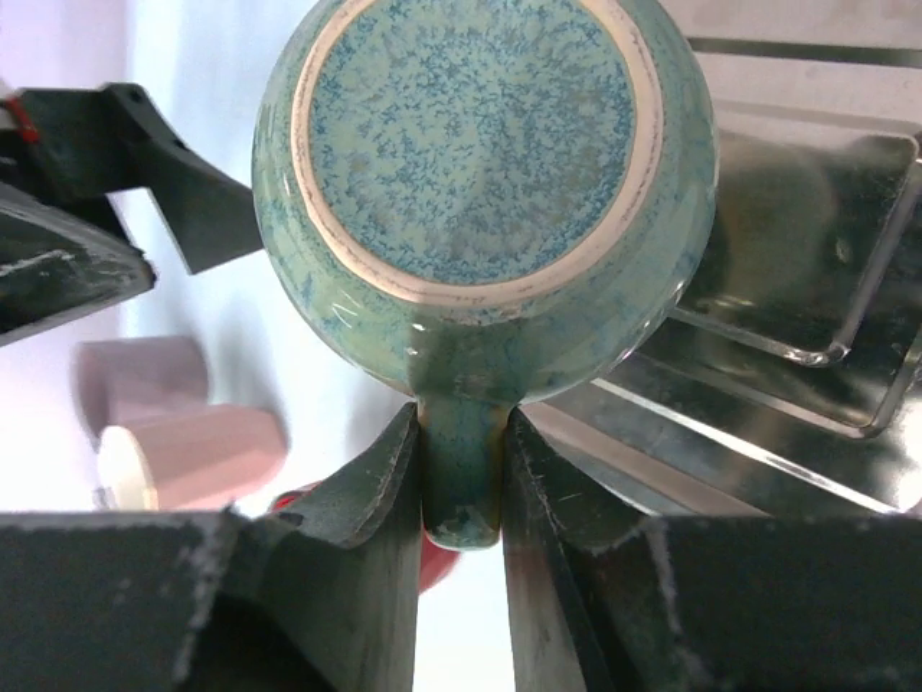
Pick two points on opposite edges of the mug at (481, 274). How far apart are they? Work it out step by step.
True span: about 8.4 cm
Opposite edges: (278, 274), (690, 274)
Span in the image = 690 - 278 = 412 px
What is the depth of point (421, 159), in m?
0.105
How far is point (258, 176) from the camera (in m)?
0.116
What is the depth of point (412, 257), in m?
0.105
